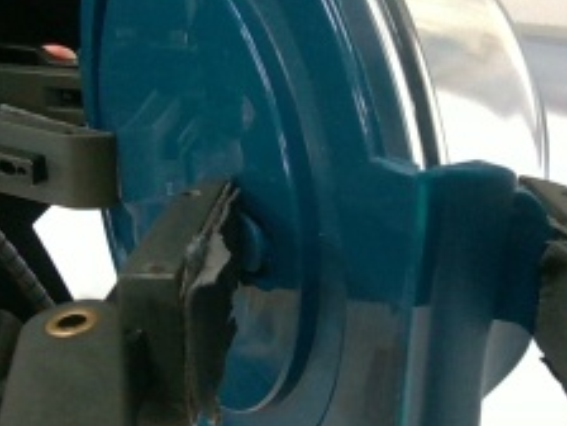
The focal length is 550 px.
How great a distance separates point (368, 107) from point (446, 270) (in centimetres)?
2.4

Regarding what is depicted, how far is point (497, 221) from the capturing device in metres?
0.07

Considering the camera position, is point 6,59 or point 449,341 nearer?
point 449,341

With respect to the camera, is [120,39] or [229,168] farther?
[120,39]

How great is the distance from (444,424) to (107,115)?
13.9 centimetres

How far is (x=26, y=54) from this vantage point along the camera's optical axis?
253mm

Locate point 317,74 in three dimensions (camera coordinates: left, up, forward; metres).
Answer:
(-0.005, 0.020, 0.080)

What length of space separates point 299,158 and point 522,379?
0.16 metres

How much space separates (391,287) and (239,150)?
3.9 centimetres

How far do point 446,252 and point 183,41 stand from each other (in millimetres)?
74

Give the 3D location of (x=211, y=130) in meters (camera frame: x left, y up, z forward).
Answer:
(0.014, 0.016, 0.108)

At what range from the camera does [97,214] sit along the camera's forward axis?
0.45 meters

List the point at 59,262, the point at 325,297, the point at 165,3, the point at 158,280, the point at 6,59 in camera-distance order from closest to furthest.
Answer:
the point at 158,280 → the point at 325,297 → the point at 165,3 → the point at 6,59 → the point at 59,262

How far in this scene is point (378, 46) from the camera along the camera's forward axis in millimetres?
76

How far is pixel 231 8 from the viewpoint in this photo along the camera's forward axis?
9.4 cm

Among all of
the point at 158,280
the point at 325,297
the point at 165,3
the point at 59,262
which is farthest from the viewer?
the point at 59,262

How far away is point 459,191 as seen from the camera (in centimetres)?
6.9

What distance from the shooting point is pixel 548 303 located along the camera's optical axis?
3.16 inches

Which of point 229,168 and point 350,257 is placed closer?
point 350,257

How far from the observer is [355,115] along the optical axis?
75 millimetres

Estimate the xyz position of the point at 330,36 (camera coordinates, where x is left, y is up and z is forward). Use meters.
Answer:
(-0.007, 0.025, 0.076)

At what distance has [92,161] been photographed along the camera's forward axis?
0.17 metres

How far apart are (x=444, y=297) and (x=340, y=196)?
0.02 m
